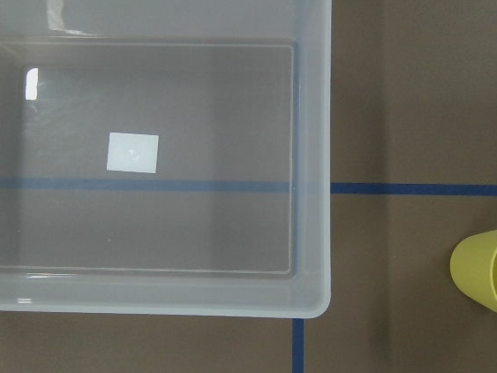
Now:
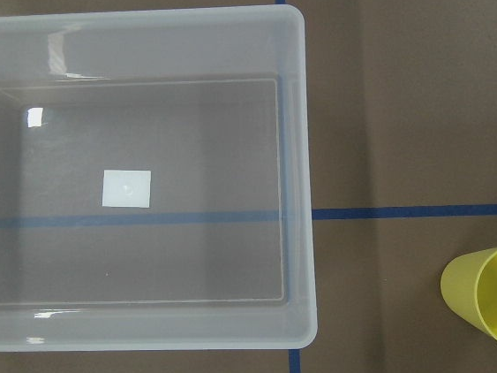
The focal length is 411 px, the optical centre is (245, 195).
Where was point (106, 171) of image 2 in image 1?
[112, 134]
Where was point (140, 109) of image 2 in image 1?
[149, 70]
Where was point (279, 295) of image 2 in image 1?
[286, 268]
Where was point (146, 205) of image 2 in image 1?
[153, 171]
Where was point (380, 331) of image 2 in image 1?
[387, 309]
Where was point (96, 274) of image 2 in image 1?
[98, 239]
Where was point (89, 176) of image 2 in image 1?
[94, 138]
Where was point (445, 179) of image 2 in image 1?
[460, 158]
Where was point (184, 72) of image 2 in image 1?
[196, 34]
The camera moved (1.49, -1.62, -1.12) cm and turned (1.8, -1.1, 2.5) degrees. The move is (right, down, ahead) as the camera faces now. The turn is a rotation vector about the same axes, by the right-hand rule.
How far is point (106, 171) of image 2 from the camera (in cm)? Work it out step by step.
Same point in image 1: (112, 134)
Lens distortion: small
With the camera's turn undone = (112, 134) rotated by (-1.8, 1.1, -2.5) degrees = (119, 153)
Shift in y = 153 - 171 = -18 px
Pixels from centre = 153 - 195 = -42 px
Depth = (focal length × move down - pixels from centre × move ahead) / shift = (411 × (-1.62) - (-42) × (-1.12)) / (-18) = (-665.82 - 47.04) / (-18) = -712.86 / (-18) = 39.6 cm
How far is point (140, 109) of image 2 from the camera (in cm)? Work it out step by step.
Same point in image 1: (149, 70)
Lens distortion: small
With the camera's turn undone = (149, 70) rotated by (-1.8, 1.1, -2.5) degrees = (153, 89)
Shift in y = 89 - 109 = -20 px
Pixels from centre = 89 - 195 = -106 px
Depth = (focal length × move down - pixels from centre × move ahead) / shift = (411 × (-1.62) - (-106) × (-1.12)) / (-20) = (-665.82 - 118.72) / (-20) = -784.54 / (-20) = 39.2 cm
